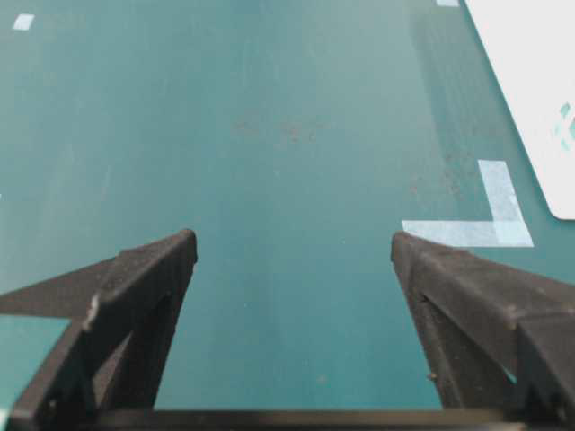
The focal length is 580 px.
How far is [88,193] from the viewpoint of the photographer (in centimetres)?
32.1

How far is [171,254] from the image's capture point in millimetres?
130

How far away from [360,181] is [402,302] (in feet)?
0.269

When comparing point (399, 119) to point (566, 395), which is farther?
point (399, 119)

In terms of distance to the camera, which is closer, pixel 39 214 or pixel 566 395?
pixel 566 395

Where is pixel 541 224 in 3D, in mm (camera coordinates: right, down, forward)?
(149, 0, 339)

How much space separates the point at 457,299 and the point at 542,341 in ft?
0.099

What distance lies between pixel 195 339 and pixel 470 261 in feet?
0.591

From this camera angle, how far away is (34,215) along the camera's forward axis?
30.9cm

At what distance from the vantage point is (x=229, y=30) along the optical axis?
0.423m

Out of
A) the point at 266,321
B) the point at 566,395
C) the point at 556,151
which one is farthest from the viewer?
the point at 556,151

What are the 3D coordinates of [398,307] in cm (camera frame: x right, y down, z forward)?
(5.8, 4.3, 29.6)

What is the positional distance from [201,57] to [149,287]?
1.030 ft

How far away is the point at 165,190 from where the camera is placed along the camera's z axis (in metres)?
0.328

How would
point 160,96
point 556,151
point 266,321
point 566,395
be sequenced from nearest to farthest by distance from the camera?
1. point 566,395
2. point 266,321
3. point 556,151
4. point 160,96

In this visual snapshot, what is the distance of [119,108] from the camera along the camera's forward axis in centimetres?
36.5

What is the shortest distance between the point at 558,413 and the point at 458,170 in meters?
0.295

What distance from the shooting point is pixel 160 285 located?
0.403ft

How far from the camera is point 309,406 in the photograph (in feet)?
0.857

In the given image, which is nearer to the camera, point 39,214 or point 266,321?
point 266,321

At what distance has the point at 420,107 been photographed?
39.2 centimetres

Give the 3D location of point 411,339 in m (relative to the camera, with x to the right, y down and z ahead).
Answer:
(0.062, 0.057, 0.286)

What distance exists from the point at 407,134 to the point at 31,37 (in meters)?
0.263
